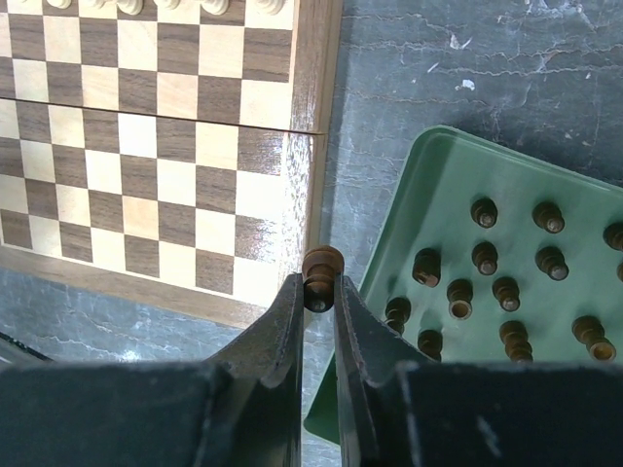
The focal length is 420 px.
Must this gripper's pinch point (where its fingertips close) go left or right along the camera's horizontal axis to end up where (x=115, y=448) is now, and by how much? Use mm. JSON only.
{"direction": "left", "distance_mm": 17}

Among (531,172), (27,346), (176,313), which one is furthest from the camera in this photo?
(27,346)

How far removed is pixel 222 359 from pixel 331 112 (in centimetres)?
22.1

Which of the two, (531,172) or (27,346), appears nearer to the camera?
(531,172)

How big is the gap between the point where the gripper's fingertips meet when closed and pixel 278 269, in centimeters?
13.8

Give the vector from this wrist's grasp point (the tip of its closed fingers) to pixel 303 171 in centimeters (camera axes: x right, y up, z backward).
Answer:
(-0.8, 5.6, -11.3)

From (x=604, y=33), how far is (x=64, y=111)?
1.138ft

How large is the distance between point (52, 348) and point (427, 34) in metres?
0.427

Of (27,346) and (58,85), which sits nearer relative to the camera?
(58,85)

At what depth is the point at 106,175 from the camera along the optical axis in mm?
309

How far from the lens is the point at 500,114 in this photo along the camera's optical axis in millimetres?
243

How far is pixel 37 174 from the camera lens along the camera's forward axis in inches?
12.94

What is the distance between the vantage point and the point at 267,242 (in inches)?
11.11

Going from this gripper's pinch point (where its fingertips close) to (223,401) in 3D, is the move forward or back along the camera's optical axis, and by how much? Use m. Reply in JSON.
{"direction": "back", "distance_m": 0.112}

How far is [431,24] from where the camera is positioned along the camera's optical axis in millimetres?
243

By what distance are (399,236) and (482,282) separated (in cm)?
6.1

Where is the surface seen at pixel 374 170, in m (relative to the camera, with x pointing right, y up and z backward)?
(0.041, 0.041, -0.274)

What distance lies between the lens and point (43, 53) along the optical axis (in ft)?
0.981

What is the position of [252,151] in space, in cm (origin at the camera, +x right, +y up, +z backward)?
(-3.7, 5.2, -26.9)

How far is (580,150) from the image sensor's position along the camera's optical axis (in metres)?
0.235

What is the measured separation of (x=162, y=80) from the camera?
27.6 centimetres

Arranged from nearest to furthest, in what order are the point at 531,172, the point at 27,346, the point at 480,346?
the point at 531,172 < the point at 480,346 < the point at 27,346

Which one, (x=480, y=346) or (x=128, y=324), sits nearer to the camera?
(x=480, y=346)

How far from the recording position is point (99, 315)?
38.1 centimetres

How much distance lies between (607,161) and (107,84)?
0.319 m

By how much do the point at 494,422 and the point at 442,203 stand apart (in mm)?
247

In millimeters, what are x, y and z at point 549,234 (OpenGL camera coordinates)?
(145, -1, -250)
